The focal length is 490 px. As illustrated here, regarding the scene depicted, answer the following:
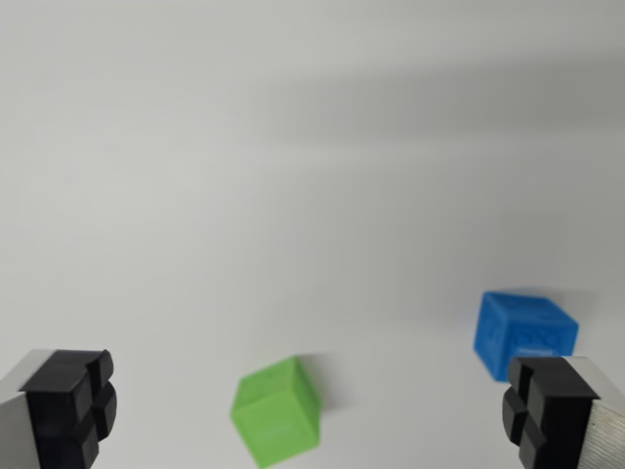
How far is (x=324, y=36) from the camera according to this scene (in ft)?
1.184

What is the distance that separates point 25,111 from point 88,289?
147mm

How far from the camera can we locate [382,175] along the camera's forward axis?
0.385 meters

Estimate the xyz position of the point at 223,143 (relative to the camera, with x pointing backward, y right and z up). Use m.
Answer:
(-0.381, -0.075, 0.072)

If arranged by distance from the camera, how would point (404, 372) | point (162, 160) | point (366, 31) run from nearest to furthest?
1. point (366, 31)
2. point (162, 160)
3. point (404, 372)

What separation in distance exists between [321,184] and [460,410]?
0.234 m

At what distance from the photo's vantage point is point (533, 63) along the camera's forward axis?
363 millimetres

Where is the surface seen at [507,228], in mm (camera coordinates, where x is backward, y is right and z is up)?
(-394, 149, 7)

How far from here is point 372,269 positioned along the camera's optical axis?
40.5 cm

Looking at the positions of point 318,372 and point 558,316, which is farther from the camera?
point 318,372

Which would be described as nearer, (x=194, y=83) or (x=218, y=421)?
(x=194, y=83)

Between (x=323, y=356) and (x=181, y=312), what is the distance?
127mm

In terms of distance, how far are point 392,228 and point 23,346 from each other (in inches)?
12.97

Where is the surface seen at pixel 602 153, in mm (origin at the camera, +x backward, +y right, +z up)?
(-379, 214, 63)

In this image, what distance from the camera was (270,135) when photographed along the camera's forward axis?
379mm

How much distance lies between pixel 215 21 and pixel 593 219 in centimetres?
32.5

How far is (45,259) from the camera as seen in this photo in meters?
0.407

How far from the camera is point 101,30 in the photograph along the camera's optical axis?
1.189 ft

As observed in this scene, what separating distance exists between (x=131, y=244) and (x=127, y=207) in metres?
0.031

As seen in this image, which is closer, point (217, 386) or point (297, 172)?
point (297, 172)

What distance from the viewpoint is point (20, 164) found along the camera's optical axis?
0.388m

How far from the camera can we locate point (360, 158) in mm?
382

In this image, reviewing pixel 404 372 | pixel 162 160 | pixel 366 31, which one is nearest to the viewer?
pixel 366 31
